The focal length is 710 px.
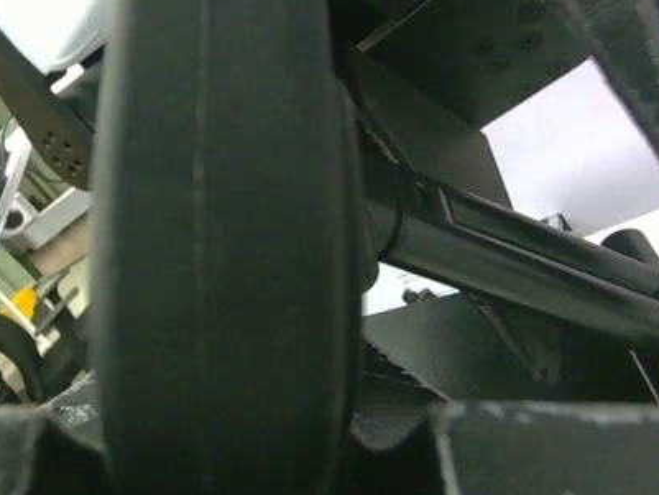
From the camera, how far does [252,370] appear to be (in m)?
0.048

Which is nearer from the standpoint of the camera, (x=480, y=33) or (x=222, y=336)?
(x=222, y=336)

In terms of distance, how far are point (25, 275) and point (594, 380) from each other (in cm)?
517.3

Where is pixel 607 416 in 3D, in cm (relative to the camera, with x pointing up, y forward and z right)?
(-0.8, 3.6, 1.3)

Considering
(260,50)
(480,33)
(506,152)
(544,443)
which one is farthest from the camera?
(506,152)

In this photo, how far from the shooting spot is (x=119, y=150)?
0.051 m

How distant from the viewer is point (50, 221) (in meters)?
0.802

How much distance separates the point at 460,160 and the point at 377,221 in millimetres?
57

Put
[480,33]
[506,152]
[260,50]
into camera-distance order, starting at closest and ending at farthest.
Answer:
1. [260,50]
2. [480,33]
3. [506,152]

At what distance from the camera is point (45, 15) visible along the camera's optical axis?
1.194ft

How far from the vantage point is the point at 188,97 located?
2.08 inches

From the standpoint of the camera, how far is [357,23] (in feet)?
0.503

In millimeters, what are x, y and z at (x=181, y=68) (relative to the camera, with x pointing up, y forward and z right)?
(14, 54, -12)

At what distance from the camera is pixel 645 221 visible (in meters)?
0.647

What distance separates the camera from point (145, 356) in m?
0.047

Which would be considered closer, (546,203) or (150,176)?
(150,176)

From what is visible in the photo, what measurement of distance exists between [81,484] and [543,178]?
728mm

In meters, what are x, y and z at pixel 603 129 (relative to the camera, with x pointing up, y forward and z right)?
(0.111, 0.676, 0.253)

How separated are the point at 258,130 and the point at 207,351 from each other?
0.055 feet

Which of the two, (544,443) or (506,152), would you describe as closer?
(544,443)

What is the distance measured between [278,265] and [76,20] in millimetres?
360

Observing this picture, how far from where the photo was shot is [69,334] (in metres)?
3.015
